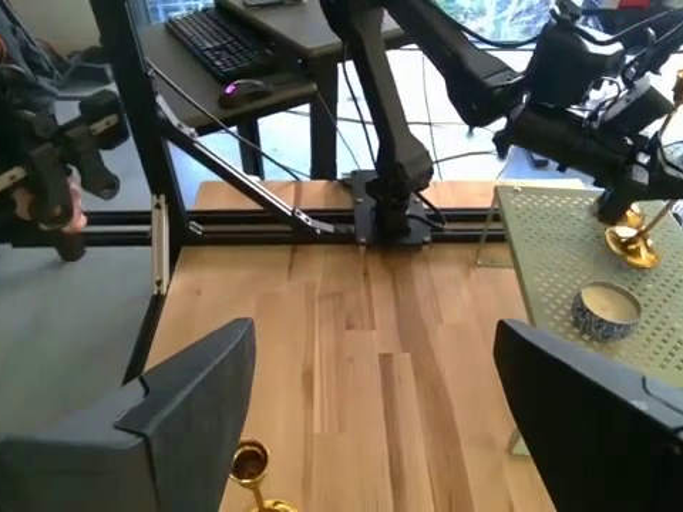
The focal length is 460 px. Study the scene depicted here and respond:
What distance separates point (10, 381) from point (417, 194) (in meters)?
1.541

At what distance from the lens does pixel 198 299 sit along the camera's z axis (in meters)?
0.712

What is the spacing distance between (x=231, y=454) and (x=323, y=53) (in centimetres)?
112.5

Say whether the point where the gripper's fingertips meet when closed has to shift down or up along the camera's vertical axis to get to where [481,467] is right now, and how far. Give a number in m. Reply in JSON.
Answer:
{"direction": "down", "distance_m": 0.227}

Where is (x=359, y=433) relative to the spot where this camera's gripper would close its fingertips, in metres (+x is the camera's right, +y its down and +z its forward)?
(0.012, 0.197, 0.453)

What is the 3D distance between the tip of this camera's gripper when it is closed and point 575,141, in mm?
472

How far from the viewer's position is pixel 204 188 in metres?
0.897

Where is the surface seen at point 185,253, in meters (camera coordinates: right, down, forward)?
(-0.265, -0.004, 0.786)

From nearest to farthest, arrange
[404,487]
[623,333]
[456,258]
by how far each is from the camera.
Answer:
[623,333], [404,487], [456,258]

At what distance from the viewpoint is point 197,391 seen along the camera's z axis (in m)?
0.071

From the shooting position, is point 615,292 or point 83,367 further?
point 83,367

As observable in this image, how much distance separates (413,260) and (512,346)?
68.6cm

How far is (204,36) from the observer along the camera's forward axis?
4.103ft

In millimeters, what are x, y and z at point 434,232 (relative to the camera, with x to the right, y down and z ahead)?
(164, -41, 814)

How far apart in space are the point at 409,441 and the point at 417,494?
60 millimetres

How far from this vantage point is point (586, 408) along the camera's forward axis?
0.074 metres

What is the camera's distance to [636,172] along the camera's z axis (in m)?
0.447

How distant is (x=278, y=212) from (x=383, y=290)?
212 mm

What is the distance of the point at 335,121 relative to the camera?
3.994 ft

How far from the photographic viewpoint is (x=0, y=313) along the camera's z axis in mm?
1761

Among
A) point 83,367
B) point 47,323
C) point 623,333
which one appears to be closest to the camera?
point 623,333

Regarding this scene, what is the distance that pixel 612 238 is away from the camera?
58.6 cm

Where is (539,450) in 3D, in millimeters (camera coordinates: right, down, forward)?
(38, 37, 88)

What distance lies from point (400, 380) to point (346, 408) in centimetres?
8.4

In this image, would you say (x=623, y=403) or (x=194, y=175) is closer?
(x=623, y=403)

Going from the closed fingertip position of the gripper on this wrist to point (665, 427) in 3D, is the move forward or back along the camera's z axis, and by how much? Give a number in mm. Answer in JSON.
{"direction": "back", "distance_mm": 49}

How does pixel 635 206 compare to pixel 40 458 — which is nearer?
pixel 40 458
